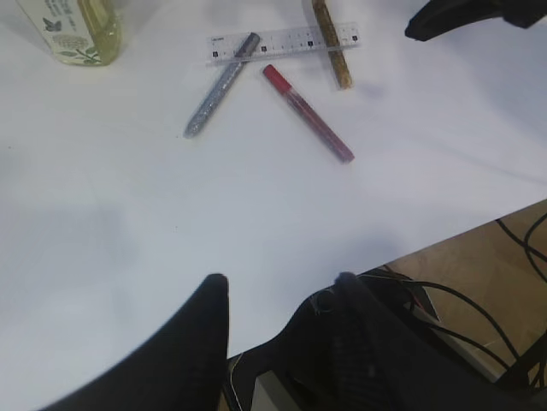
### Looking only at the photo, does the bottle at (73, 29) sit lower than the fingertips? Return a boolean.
false

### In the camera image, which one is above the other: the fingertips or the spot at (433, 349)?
the fingertips

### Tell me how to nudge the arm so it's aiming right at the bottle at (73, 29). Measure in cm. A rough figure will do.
left 17, then up 7

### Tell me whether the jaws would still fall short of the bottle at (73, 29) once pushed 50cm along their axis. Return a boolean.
false

